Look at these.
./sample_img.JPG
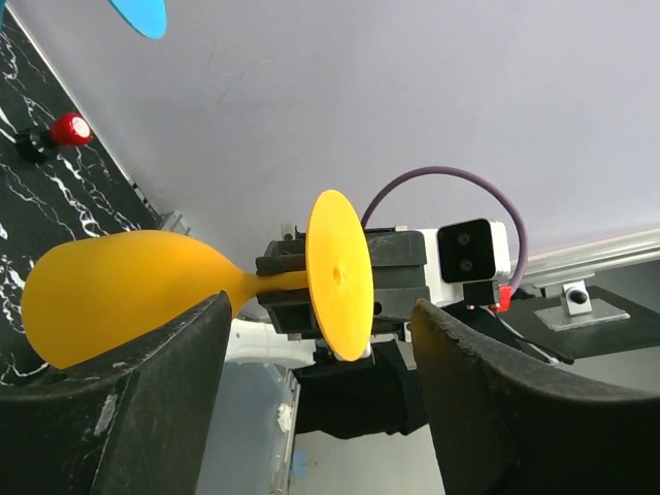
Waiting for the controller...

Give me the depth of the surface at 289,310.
The camera is separated from the surface at 289,310 by 24.6 centimeters.

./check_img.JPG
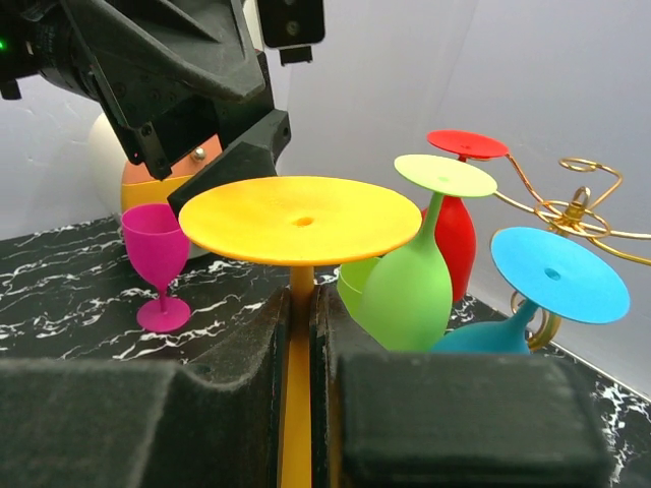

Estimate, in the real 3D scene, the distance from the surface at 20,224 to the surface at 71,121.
The distance from the surface at 20,224 to the surface at 71,121 is 21.3 centimeters.

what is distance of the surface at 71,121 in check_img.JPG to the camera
The camera sees the surface at 71,121 in check_img.JPG at a depth of 70.7 centimeters.

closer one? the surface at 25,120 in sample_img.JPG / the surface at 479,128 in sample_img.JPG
Looking at the surface at 25,120 in sample_img.JPG and the surface at 479,128 in sample_img.JPG, the camera sits closer to the surface at 25,120 in sample_img.JPG.

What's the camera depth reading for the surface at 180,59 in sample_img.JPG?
The camera sees the surface at 180,59 in sample_img.JPG at a depth of 55.2 centimeters.

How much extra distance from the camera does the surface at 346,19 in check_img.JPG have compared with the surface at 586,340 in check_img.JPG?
Along the optical axis, the surface at 346,19 in check_img.JPG is offset behind the surface at 586,340 in check_img.JPG by 17.1 centimeters.

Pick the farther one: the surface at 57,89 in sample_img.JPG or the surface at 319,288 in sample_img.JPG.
Of the pair the surface at 57,89 in sample_img.JPG and the surface at 319,288 in sample_img.JPG, the one farther out is the surface at 57,89 in sample_img.JPG.

